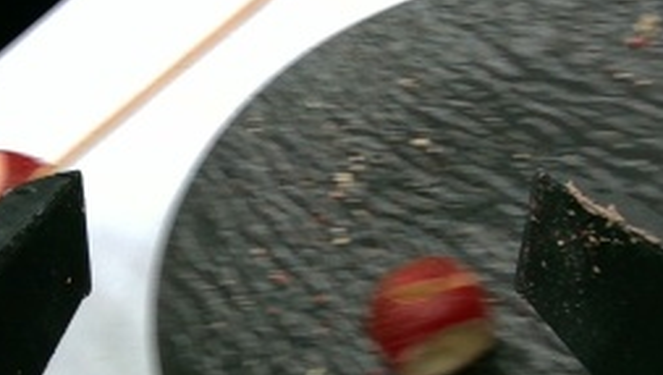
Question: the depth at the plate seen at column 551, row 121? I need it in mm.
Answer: 187 mm

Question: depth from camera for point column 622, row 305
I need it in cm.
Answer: 8.1 cm

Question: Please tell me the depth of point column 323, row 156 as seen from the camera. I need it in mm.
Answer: 212 mm

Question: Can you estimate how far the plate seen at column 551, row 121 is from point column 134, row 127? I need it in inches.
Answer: 8.1 in

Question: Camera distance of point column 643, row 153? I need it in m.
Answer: 0.169 m

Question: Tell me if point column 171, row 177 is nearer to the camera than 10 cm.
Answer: no

